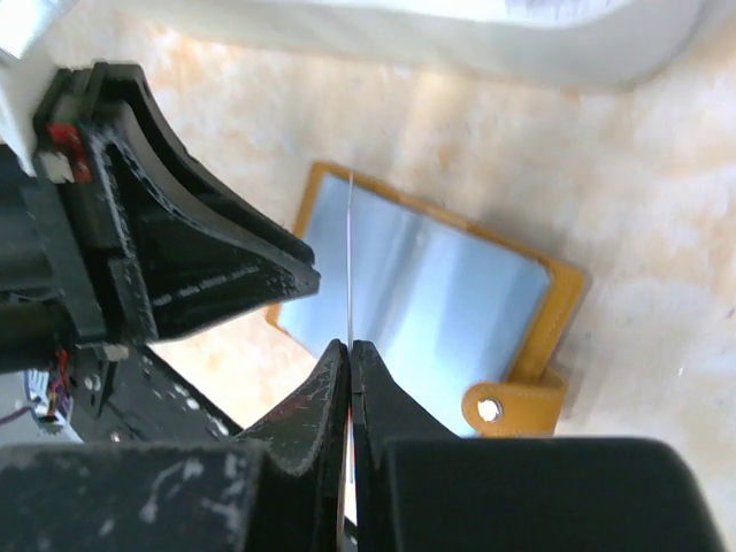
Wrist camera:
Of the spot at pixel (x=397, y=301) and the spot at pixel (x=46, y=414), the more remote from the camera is the spot at pixel (x=46, y=414).
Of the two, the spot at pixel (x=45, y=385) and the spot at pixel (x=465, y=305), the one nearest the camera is the spot at pixel (x=465, y=305).
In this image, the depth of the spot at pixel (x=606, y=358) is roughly 8.1 inches.
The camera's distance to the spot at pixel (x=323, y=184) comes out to 11.0 inches.
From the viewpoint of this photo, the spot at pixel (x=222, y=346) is 13.5 inches away.
